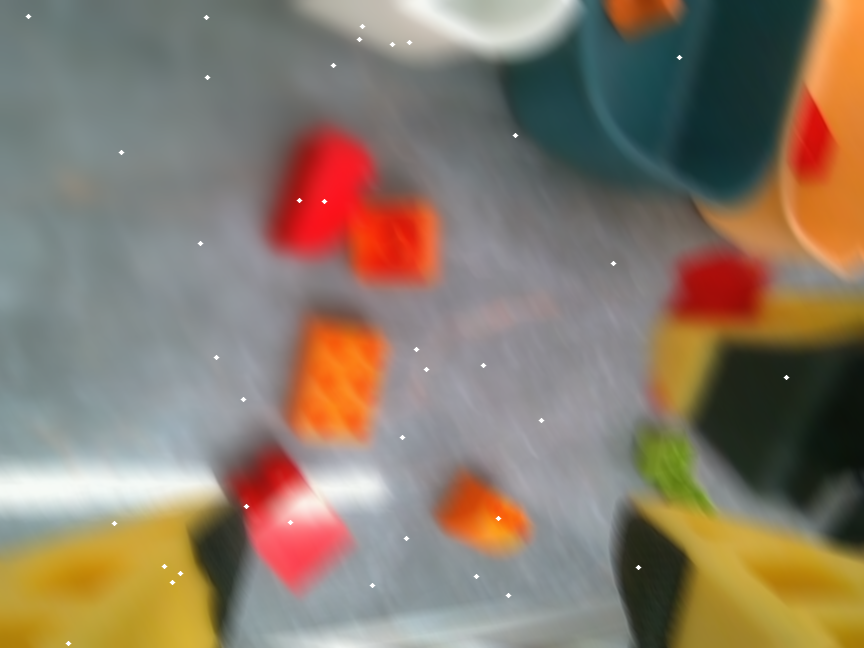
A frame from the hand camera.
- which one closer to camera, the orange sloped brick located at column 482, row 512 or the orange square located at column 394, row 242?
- The orange square is in front.
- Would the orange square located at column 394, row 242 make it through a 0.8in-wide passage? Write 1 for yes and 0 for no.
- 0
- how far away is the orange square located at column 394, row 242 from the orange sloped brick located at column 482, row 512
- It comes to 5.7in.
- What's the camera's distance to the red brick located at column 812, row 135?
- Depth: 15.1in.
